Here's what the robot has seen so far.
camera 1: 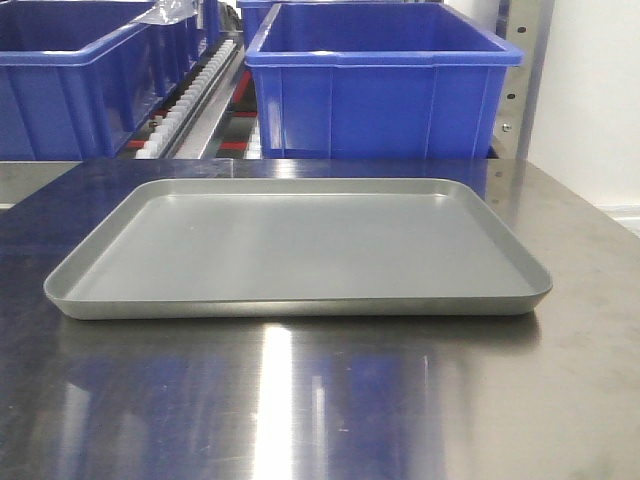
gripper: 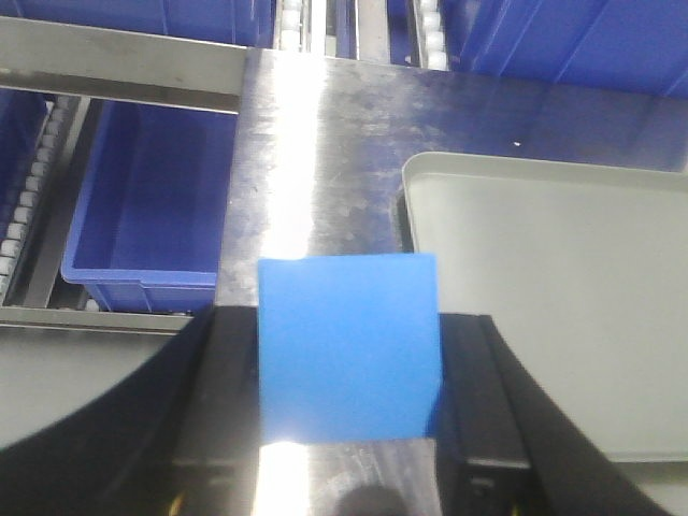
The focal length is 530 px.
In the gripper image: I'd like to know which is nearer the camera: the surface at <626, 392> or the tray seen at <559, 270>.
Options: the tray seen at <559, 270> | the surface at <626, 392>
the surface at <626, 392>

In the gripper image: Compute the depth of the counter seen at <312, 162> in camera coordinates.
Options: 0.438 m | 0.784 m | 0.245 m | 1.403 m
0.438 m

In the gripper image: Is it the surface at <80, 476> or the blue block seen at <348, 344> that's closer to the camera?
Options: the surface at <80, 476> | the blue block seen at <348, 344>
the surface at <80, 476>

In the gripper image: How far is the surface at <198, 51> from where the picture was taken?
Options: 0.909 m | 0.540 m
0.540 m

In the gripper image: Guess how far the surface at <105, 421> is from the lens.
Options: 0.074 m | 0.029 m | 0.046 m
0.074 m

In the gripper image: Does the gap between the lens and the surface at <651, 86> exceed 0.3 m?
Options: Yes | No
Yes

